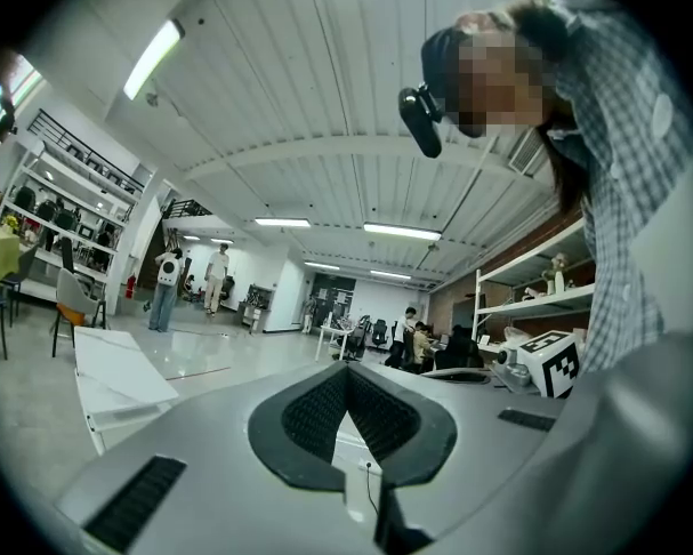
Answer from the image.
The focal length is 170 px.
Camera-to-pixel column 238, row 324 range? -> Looking through the camera, pixel column 238, row 324 is about 4.59 m away.
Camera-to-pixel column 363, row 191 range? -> Looking through the camera, pixel column 363, row 191 is about 2.45 m away.
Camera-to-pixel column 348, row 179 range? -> Looking through the camera, pixel column 348, row 179 is about 2.27 m away.
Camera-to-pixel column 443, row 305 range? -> Looking through the camera, pixel column 443, row 305 is about 4.53 m away.
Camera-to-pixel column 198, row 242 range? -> Looking through the camera, pixel column 198, row 242 is about 5.07 m away.
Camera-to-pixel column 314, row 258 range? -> Looking through the camera, pixel column 314, row 258 is about 5.54 m away.
